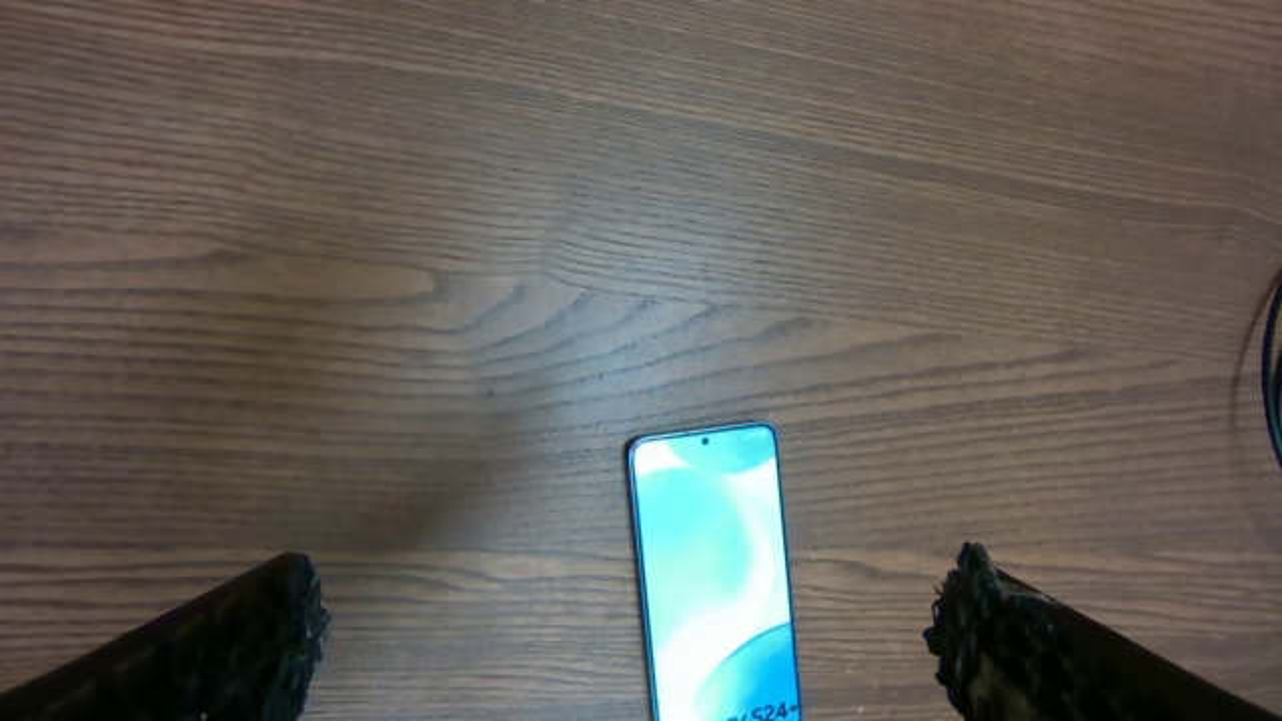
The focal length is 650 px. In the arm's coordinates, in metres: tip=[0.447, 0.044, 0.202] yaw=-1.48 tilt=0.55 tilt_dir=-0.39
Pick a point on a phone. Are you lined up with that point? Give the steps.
Phone: pixel (702, 471)
Where the gripper would land: (515, 447)
Offset right in the picture ≈ 0.086 m
Offset up in the picture ≈ -0.013 m
Picture right, in the arm's axes = (cos(yaw), sin(yaw)) = (cos(-1.48), sin(-1.48)) = (0.091, -0.996)
Picture up, in the arm's axes = (-sin(yaw), cos(yaw)) = (0.996, 0.091)
Move = offset right × picture right + offset up × picture up = 0.086 × (0.091, -0.996) + (-0.013) × (0.996, 0.091) = (-0.005, -0.087) m
Goal = tip + move = (0.447, 0.044) + (-0.005, -0.087) = (0.442, -0.043) m
Length of the move = √((-0.005)² + (-0.087)²) = 0.087 m
Lined up (within 0.02 m)? 0.087 ≥ 0.02, so no
